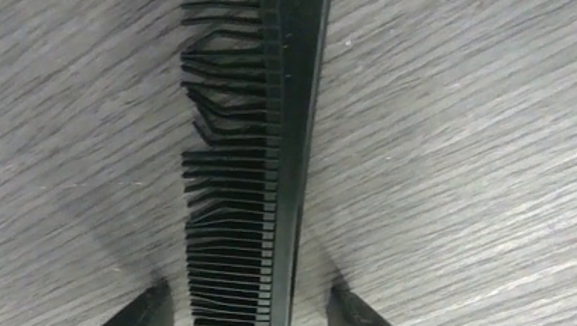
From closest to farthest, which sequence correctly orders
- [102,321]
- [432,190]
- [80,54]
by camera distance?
[80,54] → [432,190] → [102,321]

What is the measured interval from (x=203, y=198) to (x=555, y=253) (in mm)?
82

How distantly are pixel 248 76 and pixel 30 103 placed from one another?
0.137 ft

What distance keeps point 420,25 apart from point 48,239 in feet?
0.296

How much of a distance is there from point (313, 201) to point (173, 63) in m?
0.042

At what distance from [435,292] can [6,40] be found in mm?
109

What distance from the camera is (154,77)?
0.112 metres

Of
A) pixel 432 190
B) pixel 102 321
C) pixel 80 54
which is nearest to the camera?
pixel 80 54

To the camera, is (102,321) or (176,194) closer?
(176,194)

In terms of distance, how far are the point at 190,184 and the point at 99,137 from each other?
2.1cm

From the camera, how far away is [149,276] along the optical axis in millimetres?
141

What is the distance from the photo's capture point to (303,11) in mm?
104

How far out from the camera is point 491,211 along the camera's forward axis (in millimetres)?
134

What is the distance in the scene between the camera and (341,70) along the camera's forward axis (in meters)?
0.113

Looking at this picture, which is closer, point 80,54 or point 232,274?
point 80,54

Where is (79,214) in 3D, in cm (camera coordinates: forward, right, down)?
(13.0, -4.6, 1.1)

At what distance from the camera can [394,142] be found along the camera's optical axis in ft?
0.402

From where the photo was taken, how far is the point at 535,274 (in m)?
0.146

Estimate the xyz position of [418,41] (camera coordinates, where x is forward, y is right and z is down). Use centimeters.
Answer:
(11.1, 2.3, -2.1)

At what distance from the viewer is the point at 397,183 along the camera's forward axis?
0.128 meters

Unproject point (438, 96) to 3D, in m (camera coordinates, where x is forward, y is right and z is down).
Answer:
(0.117, 0.028, -0.012)

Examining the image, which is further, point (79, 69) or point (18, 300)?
point (18, 300)

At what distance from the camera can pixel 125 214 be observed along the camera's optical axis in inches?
5.13
